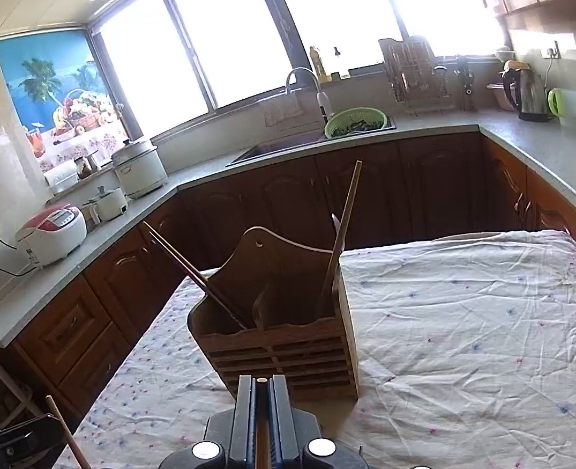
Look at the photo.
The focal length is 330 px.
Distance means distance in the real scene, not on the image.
dist the spot at column 269, row 171 to the spot at column 431, row 122	0.75m
the spot at column 492, row 173 or the spot at column 257, row 19 farther away	the spot at column 257, row 19
the spot at column 492, row 173 / the spot at column 447, row 225 distance	0.34m
